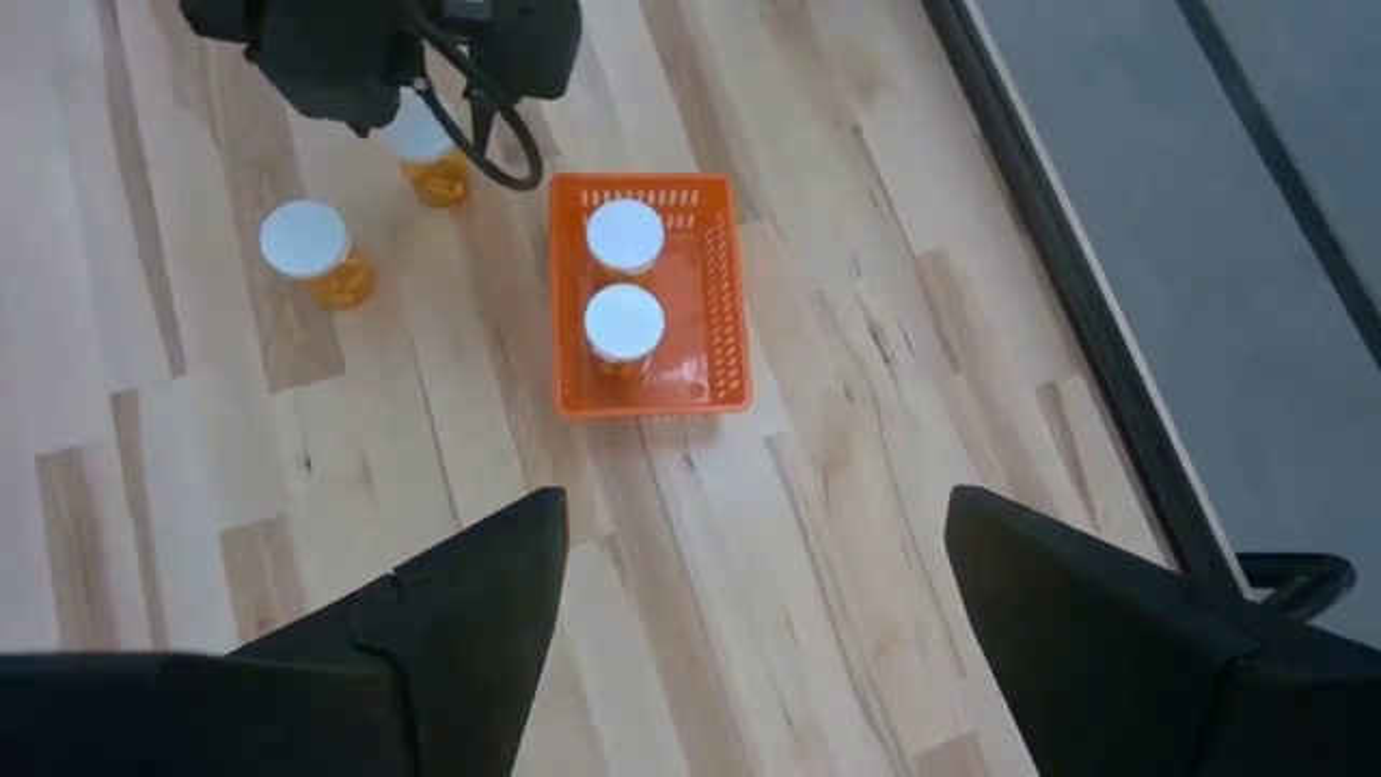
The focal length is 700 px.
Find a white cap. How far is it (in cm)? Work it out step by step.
Pixel: (626, 320)
Edge pixels: (585, 323), (663, 323)
Span in the image = 663 - 585 = 78 px
Physical span ≈ 4.4 cm
Depth = focal length · physical span / span in the image = 700 · 4.4 / 78 = 39.5 cm
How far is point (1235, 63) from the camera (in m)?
1.747
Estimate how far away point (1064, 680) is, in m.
0.077
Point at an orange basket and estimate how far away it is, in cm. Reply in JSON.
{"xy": [693, 380], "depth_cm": 46.2}
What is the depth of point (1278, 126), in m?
1.712
